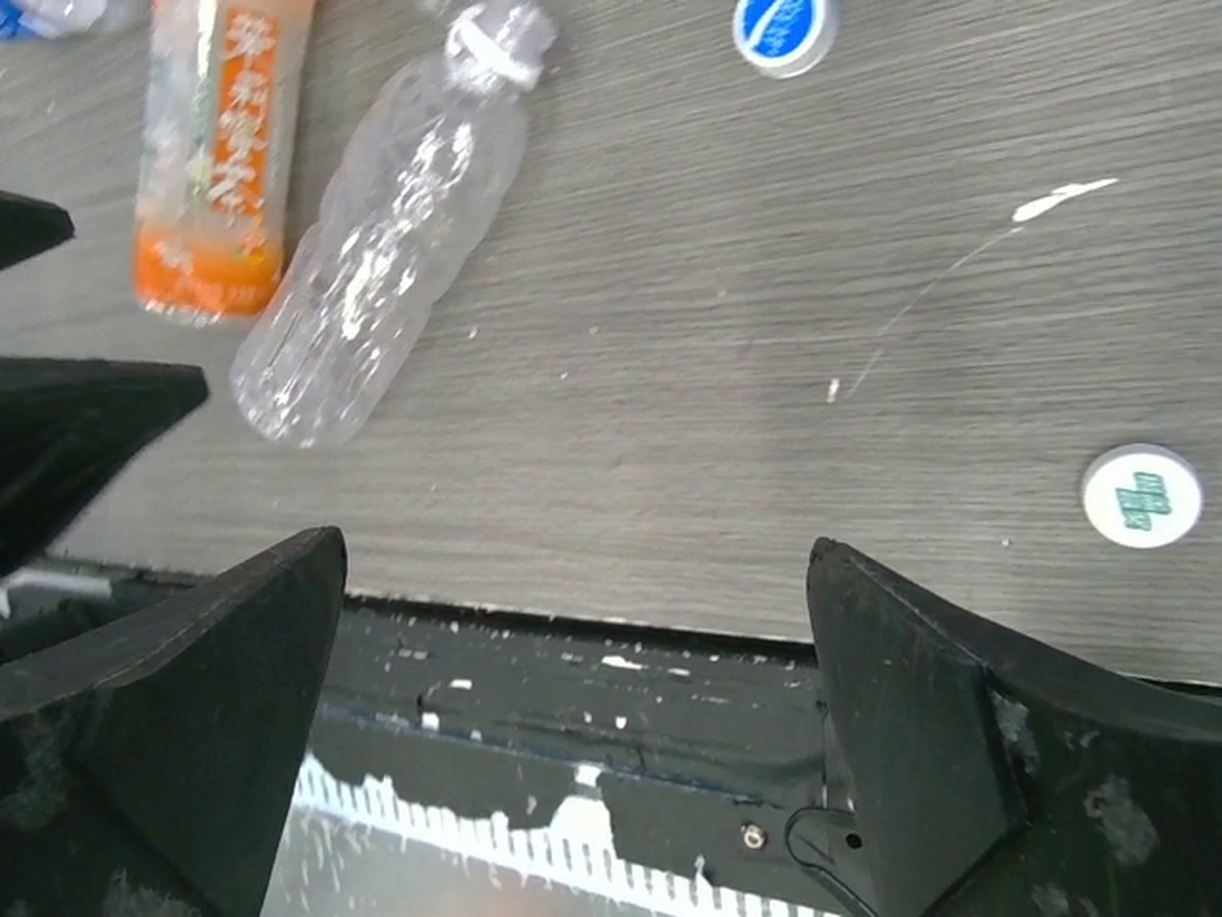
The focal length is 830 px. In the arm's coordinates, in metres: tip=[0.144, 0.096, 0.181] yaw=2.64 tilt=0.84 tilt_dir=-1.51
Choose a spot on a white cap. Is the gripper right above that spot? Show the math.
White cap: at (1140, 486)
Spot straight below the gripper: (827, 425)
Offset right in the image ≈ 0.096 m
Offset up in the image ≈ -0.008 m
Image right, in the arm's axes = (cos(yaw), sin(yaw)) = (cos(2.64), sin(2.64)) = (-0.877, 0.481)
Image up, in the arm's axes = (-sin(yaw), cos(yaw)) = (-0.481, -0.877)
Move = offset right * image right + offset up * image up = 0.096 * (-0.877, 0.481) + (-0.008) * (-0.481, -0.877) = (-0.080, 0.053) m
New position = tip + move = (0.144, 0.096) + (-0.080, 0.053) = (0.064, 0.149) m
Distance to move = sqrt((-0.080)^2 + 0.053^2) = 0.096 m
Lined up (within 0.02 m)? 0.096 >= 0.02, so no
